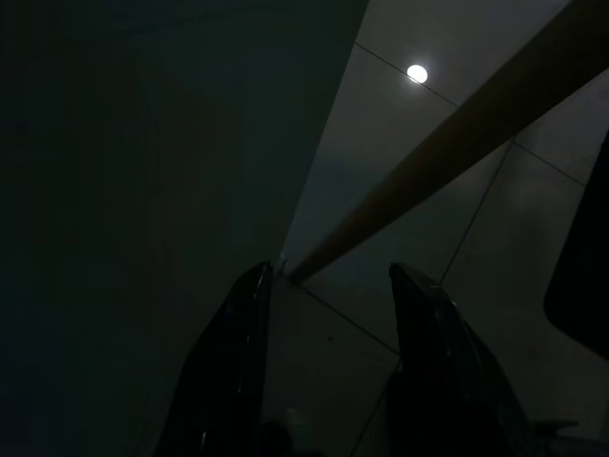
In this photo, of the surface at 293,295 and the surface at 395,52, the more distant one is the surface at 395,52.
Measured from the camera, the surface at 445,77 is 94.3 centimeters away.
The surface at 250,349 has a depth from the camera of 7.8 centimeters.
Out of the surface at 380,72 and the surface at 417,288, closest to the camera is the surface at 417,288.
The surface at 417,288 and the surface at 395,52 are 97.4 centimeters apart.
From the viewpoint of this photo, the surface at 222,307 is 8.6 centimeters away.
